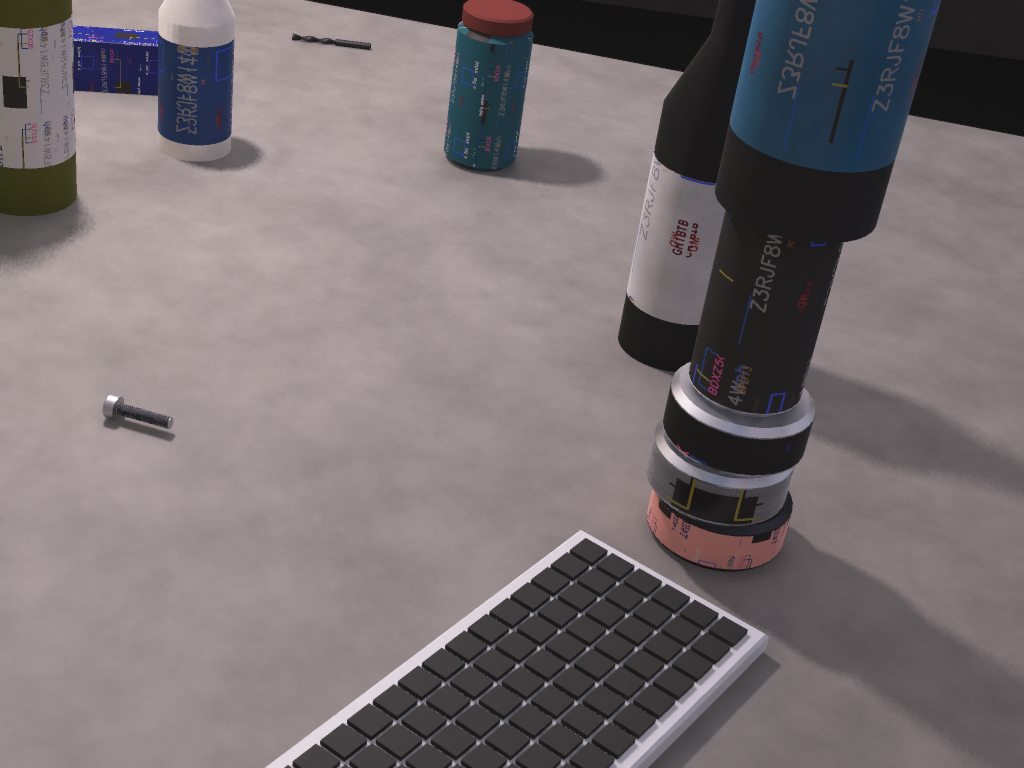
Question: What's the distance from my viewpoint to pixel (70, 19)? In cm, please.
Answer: 112.0

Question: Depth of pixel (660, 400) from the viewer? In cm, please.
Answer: 106.3

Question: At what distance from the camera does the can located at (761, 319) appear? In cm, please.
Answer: 82.4

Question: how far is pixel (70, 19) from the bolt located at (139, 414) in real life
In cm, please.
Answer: 34.6

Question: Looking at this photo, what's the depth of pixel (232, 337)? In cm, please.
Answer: 105.9

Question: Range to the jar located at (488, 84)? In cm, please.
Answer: 129.3

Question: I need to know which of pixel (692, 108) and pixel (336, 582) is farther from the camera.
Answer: pixel (692, 108)

